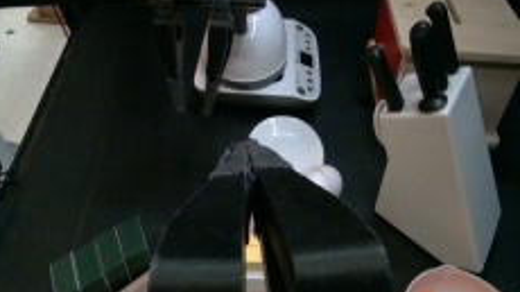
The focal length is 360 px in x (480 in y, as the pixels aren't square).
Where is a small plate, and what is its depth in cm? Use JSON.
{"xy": [295, 141], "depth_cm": 46.1}
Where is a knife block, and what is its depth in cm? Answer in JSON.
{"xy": [439, 186], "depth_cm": 32.8}
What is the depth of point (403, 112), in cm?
33.0
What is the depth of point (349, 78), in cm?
54.4
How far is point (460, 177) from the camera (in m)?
0.313
